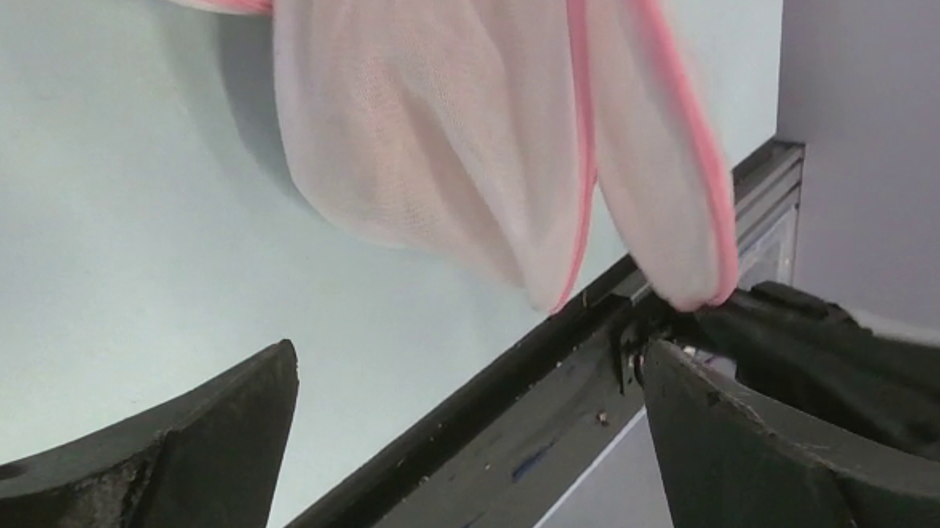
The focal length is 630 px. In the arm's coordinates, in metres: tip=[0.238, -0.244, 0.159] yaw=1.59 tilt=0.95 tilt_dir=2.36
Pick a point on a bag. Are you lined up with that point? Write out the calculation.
Bag: at (478, 66)
Spot straight below the gripper: (202, 257)
Error right in the picture ≈ 0.055 m
Error up in the picture ≈ 0.071 m
Picture right, in the arm's axes = (cos(yaw), sin(yaw)) = (cos(1.59), sin(1.59)) = (-0.019, 1.000)
Picture up, in the arm's axes = (-sin(yaw), cos(yaw)) = (-1.000, -0.019)
Move = error right · picture right + error up · picture up = 0.055 · (-0.019, 1.000) + 0.071 · (-1.000, -0.019) = (-0.072, 0.054) m
New position = tip + move = (0.238, -0.244) + (-0.072, 0.054) = (0.166, -0.190) m
Length of the move = √((-0.072)² + 0.054²) = 0.090 m
Lined up (within 0.02 m)? 0.090 ≥ 0.02, so no
